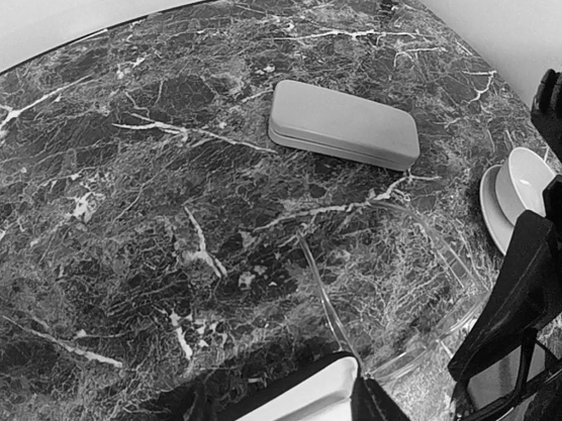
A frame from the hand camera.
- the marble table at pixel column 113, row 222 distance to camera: 28 centimetres.
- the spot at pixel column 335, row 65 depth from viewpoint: 43 centimetres.
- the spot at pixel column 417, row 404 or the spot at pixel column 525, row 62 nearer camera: The spot at pixel column 417, row 404.
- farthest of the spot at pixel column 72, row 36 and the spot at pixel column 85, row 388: The spot at pixel column 72, row 36.
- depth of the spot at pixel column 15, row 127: 29 centimetres.
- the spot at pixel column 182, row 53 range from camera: 38 centimetres.
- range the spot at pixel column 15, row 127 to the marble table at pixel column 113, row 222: 17 centimetres.
